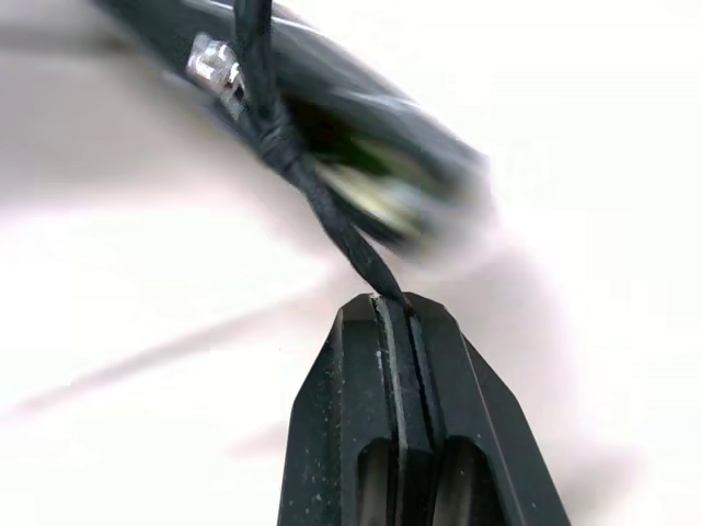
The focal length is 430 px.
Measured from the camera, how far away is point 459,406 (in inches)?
2.39

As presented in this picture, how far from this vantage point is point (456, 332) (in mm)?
73

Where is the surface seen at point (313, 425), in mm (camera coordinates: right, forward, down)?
(-4, 61, 23)

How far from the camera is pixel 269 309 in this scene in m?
0.144

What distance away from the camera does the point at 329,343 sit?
0.075 metres

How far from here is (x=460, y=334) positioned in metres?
0.073

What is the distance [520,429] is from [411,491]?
0.060 ft

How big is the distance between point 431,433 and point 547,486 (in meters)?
0.016

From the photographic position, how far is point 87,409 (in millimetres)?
128

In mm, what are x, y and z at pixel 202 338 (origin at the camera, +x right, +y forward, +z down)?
(-46, 140, 25)

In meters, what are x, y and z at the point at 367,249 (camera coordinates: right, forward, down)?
(0.005, 0.087, -0.003)

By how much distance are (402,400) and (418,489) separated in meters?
0.012

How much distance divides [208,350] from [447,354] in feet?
0.307

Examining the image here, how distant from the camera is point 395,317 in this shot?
76 mm

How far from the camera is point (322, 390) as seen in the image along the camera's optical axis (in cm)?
6.6

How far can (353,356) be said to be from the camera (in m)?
0.068
